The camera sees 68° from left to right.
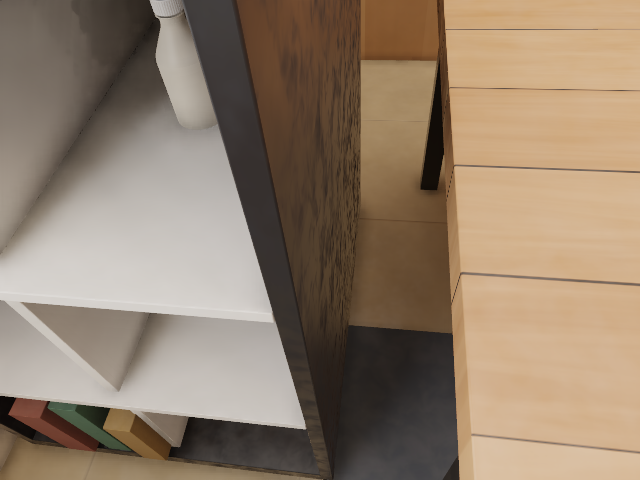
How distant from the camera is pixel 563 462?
11.10 inches

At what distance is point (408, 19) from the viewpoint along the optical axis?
1.736 metres

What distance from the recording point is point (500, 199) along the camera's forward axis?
41.0cm

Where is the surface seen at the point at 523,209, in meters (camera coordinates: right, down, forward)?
(0.172, -0.026, 0.402)

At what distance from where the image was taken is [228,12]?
209 mm

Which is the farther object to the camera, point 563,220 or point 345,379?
point 345,379

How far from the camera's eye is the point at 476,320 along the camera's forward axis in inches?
13.46

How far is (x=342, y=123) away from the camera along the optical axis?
2.336ft

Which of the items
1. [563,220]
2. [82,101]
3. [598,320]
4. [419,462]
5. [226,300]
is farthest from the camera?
[419,462]

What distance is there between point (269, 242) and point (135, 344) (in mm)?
538

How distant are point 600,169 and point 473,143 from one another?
112 millimetres

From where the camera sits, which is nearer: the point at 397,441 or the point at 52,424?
the point at 52,424

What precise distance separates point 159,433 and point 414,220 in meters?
0.852

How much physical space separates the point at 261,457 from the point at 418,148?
1042mm

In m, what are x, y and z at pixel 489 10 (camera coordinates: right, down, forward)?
(0.215, -0.291, 0.605)

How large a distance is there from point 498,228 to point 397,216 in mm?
996

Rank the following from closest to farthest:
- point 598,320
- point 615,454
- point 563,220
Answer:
point 615,454 → point 598,320 → point 563,220

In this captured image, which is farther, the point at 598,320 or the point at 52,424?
the point at 52,424

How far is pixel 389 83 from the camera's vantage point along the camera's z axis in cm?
178.1

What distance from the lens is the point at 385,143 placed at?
1.579m

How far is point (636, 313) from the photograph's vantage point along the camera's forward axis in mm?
337

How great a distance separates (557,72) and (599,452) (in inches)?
15.59

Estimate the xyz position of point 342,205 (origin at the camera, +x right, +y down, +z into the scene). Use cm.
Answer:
(3.8, -5.8, 79.6)
